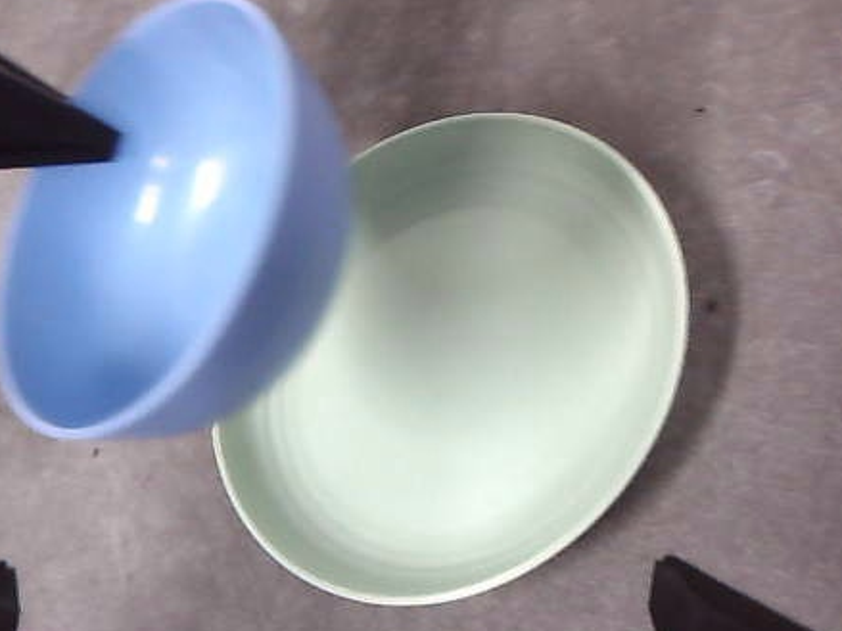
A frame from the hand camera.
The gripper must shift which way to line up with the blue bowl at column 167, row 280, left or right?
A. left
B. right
A.
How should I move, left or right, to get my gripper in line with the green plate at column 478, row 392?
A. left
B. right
B.
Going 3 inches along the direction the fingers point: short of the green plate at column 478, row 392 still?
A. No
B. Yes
B.
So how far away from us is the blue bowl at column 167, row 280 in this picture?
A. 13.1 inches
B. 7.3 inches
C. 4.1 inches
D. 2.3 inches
A.
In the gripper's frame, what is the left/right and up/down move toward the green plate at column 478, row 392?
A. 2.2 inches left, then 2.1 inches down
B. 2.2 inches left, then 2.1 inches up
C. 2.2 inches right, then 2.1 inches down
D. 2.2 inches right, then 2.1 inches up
C.
